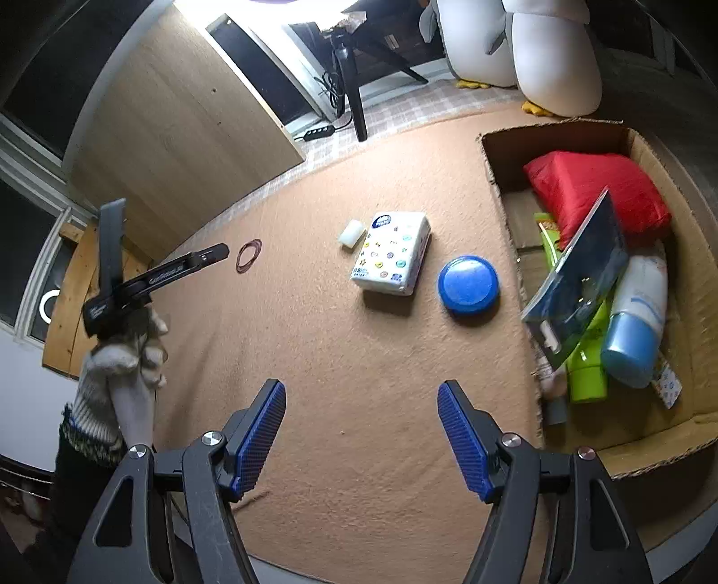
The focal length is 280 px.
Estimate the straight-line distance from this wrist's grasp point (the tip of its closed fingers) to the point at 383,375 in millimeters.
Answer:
102

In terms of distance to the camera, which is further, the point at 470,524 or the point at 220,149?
the point at 220,149

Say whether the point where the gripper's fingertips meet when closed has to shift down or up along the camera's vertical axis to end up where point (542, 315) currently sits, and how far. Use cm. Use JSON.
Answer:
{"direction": "up", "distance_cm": 3.5}

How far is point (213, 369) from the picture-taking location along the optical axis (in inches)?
13.43

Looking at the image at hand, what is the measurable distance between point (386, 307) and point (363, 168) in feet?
0.682

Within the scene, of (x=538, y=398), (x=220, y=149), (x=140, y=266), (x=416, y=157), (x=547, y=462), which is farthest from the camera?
(x=140, y=266)

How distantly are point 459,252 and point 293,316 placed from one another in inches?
7.24

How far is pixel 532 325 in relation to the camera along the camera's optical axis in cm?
12.2

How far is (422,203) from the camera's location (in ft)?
0.886

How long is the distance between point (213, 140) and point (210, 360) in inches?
14.80

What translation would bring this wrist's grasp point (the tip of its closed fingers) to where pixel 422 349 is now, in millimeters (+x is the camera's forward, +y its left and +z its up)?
(91, -50, 6)

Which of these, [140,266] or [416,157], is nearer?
[416,157]

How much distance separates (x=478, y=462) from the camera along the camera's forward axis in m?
0.069

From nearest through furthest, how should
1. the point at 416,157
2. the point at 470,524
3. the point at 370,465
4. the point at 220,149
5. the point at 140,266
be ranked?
the point at 470,524, the point at 370,465, the point at 416,157, the point at 220,149, the point at 140,266

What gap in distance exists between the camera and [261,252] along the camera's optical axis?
374mm

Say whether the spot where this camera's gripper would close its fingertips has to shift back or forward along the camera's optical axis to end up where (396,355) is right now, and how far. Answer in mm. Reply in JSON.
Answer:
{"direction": "forward", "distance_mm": 99}

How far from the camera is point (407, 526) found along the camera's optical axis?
0.169 metres

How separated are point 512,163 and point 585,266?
5.45 inches

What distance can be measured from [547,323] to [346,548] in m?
0.240

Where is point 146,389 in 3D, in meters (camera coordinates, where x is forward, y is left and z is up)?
(0.211, 0.215, -0.078)

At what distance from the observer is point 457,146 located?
0.277m

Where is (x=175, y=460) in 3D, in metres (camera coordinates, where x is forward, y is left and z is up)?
(0.064, 0.058, -0.047)

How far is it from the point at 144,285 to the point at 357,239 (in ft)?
0.717

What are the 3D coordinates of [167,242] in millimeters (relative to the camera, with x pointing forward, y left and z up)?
(582, 504, 180)

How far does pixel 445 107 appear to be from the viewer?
31.7 cm

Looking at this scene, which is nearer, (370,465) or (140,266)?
(370,465)

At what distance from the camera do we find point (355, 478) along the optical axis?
0.672 feet
